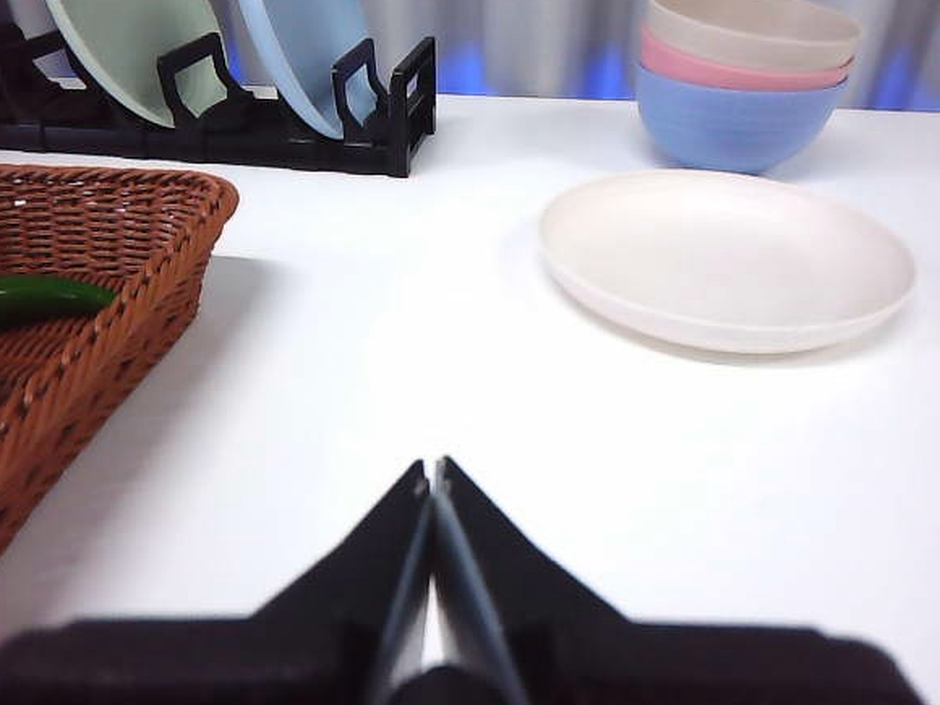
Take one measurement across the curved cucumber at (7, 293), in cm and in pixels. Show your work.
Actual size ≈ 2.5 cm
Endpoints: (4, 275), (13, 326)
Apparent size = √((13 - 4)² + (326 - 275)²) = 52 px
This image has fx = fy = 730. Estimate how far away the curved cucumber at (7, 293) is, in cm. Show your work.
Depth = focal length · actual size / apparent size = 730 · 2.5 / 52 = 35.1 cm
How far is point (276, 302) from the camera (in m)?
0.427
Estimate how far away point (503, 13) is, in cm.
75.7
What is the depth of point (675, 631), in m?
0.058
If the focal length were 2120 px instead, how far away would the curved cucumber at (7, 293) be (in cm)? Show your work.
Depth = focal length · actual size / apparent size = 2120 · 2.5 / 52 = 101.9 cm
